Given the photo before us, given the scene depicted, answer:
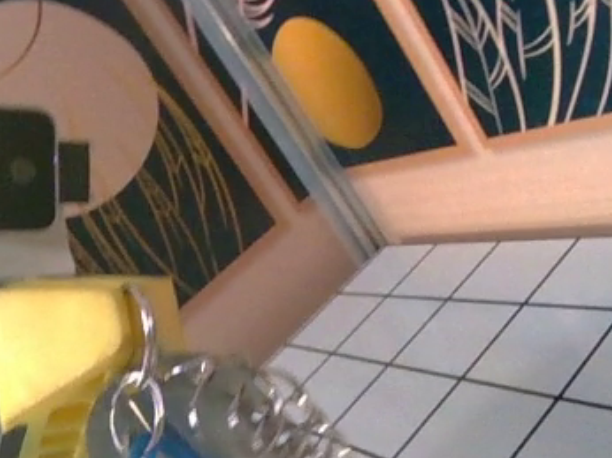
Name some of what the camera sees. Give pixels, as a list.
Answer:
- keyring (285, 428)

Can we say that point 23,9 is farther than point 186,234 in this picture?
No

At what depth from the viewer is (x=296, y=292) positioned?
95.3 centimetres

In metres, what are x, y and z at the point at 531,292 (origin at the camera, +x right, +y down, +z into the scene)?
(0.209, 0.060, 0.672)

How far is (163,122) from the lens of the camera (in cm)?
86.9

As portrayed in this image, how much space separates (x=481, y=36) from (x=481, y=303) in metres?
0.254

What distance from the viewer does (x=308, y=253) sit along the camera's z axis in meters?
0.968

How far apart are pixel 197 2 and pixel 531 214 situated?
1.569 feet

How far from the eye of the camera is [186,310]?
87.0 cm

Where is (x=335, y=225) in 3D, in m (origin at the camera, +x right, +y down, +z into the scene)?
(0.039, -0.004, 0.988)

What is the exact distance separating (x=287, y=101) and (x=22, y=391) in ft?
2.645

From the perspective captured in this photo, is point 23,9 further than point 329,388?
Yes

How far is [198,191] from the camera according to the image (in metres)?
0.888

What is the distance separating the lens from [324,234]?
3.227ft

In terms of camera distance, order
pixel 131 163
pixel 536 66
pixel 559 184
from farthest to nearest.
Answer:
pixel 131 163 > pixel 559 184 > pixel 536 66

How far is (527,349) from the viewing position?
603mm

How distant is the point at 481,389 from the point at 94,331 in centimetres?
49.2

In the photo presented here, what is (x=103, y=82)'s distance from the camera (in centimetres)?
83.2
